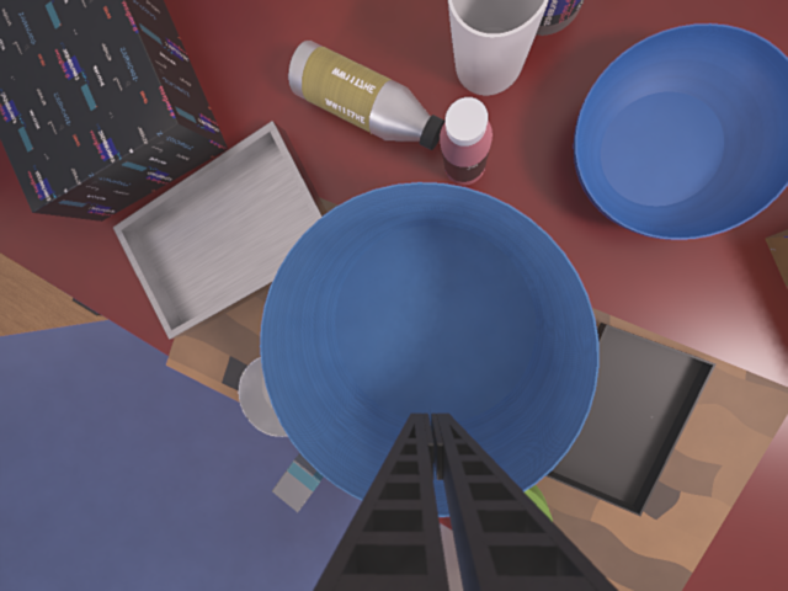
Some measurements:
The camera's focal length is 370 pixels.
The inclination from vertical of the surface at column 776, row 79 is 20 degrees.
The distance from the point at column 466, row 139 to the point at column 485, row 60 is 9.7 cm.
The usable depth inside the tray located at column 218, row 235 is 2.1 cm.
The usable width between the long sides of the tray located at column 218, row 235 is 13.2 cm.
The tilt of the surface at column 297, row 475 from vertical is 90 degrees.
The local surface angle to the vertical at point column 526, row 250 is 7 degrees.
